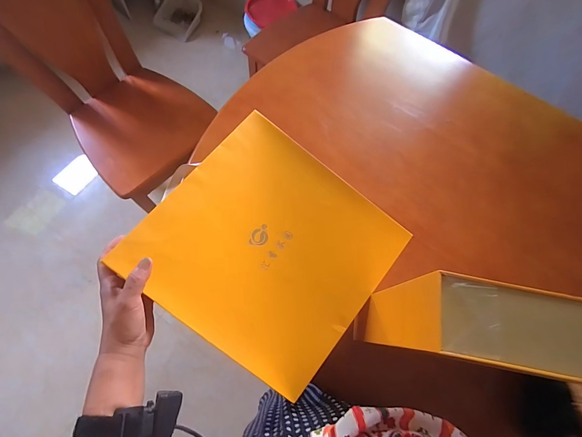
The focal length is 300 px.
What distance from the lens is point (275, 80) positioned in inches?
25.83

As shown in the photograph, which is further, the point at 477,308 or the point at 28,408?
the point at 28,408

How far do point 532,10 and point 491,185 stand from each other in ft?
1.957

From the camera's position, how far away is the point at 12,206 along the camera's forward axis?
145.4 cm

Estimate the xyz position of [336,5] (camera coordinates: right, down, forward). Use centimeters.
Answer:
(16.7, -77.9, 110.3)

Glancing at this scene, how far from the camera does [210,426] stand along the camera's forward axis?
109.7 centimetres

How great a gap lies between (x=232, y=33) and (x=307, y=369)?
1690 mm

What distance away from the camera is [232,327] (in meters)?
0.418

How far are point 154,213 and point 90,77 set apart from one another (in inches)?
38.51

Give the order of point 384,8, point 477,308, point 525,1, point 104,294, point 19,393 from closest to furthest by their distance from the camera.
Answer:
point 477,308
point 104,294
point 525,1
point 384,8
point 19,393

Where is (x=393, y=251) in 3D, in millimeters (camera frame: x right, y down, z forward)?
(157, 51, 462)

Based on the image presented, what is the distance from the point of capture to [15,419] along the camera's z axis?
1.141 meters

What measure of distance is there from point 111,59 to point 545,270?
129.2cm

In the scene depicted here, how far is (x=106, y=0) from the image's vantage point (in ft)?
2.937

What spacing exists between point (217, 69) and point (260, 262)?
5.170ft

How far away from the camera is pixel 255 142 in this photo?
45.7 cm

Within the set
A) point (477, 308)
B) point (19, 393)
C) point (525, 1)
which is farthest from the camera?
point (19, 393)

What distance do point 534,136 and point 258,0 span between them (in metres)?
1.266

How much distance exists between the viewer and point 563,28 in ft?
2.526

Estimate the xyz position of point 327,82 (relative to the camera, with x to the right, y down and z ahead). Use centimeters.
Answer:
(7.9, -29.1, 64.8)

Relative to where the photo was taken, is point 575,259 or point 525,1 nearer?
point 575,259

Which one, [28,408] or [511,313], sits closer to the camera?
[511,313]

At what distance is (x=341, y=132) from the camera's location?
24.83 inches
